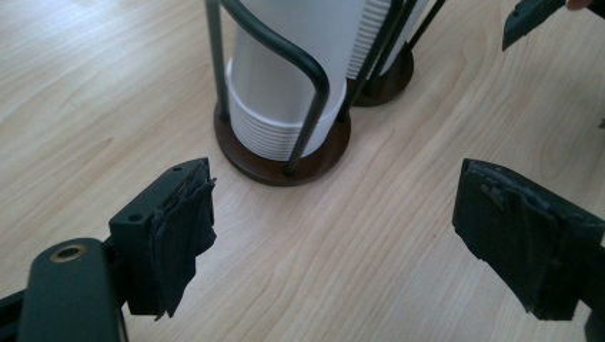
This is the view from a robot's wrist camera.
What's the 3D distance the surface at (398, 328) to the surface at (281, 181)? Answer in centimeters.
12.7
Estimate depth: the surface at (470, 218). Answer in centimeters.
8.8
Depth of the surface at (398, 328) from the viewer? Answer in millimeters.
206
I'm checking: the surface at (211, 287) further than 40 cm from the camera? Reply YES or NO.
NO.
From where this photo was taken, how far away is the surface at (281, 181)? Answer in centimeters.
22.3
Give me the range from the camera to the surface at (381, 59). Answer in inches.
8.9
